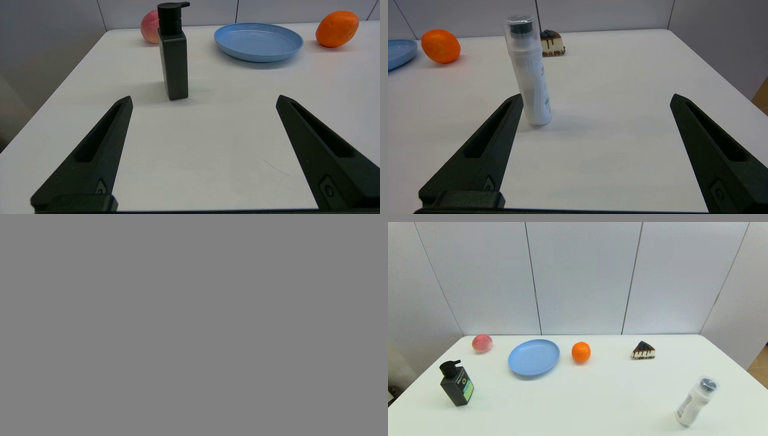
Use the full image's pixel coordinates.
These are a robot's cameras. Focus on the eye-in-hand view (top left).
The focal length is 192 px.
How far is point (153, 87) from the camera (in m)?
0.35
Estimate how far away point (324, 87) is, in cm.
33.6
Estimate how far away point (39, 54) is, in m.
0.64
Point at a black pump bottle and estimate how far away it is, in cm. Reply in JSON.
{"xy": [173, 53], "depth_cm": 26.5}
